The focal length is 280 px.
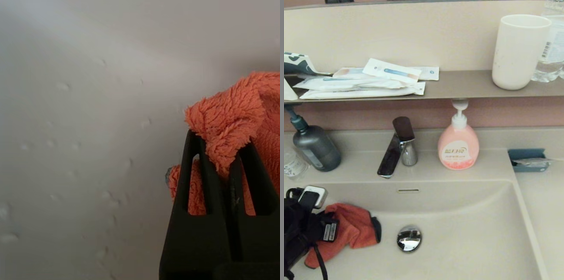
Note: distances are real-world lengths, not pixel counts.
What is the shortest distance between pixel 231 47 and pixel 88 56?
73mm

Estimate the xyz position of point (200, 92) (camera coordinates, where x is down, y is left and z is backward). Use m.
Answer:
(-0.028, -0.036, -0.163)

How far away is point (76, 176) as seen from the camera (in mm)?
144

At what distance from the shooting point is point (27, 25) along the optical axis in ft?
0.43

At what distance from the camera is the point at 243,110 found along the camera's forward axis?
11.0cm

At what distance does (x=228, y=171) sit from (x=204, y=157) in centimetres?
1.2

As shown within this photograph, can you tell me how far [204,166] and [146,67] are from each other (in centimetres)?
7.3

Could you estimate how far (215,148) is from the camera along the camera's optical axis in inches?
4.09

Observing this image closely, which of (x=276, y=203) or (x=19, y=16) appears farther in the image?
(x=19, y=16)

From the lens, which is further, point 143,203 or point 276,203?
point 143,203

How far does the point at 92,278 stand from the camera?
0.464 ft

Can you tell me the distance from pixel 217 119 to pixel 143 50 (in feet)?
0.19

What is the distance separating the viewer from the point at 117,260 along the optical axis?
5.75 inches

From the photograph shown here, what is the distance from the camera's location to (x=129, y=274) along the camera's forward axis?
0.483 ft

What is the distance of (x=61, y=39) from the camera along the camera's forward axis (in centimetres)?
13.8

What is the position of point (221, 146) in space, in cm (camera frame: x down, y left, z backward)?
(0.2, -3.1, -10.3)

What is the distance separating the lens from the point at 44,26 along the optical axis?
13.4 cm

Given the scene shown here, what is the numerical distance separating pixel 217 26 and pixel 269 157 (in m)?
0.07

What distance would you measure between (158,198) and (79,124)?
58mm

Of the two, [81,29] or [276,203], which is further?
[81,29]

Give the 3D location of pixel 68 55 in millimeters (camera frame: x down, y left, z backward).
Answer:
(-40, 33, -141)
